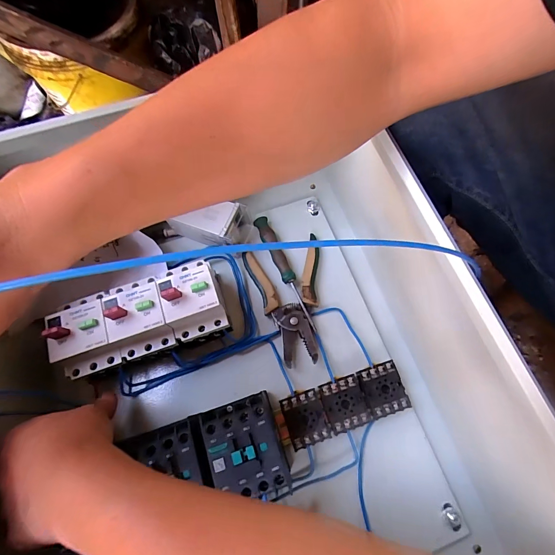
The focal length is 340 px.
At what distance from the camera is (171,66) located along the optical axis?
2.388 ft

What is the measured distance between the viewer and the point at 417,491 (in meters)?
0.34

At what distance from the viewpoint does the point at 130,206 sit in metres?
0.17

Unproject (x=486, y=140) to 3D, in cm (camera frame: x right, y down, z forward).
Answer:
(16.5, -10.8, 25.9)

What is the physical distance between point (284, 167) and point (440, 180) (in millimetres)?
185

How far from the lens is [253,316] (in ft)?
1.32

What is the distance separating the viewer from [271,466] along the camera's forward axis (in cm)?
26.9

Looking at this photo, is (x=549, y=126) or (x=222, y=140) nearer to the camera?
(x=222, y=140)

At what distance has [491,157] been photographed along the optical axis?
0.876 ft

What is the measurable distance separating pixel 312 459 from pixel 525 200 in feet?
1.04

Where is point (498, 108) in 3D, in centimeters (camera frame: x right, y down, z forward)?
(16.6, -12.7, 24.6)

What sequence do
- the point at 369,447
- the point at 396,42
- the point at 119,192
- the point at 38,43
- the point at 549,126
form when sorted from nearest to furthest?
the point at 119,192
the point at 396,42
the point at 549,126
the point at 369,447
the point at 38,43

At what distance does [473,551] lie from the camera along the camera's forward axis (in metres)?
0.33

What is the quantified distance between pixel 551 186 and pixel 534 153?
36mm

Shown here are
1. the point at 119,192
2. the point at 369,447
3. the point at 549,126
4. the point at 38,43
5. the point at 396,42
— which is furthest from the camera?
the point at 38,43

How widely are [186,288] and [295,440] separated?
0.19 metres

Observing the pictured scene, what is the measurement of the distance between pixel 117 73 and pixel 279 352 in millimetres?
639

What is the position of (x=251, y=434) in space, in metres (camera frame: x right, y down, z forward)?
(-0.021, 0.128, 0.276)

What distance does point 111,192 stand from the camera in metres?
0.16

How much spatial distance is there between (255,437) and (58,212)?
217 mm

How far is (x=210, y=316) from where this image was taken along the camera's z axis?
0.35 metres

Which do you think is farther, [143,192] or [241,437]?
[241,437]

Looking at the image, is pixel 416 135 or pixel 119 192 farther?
pixel 416 135
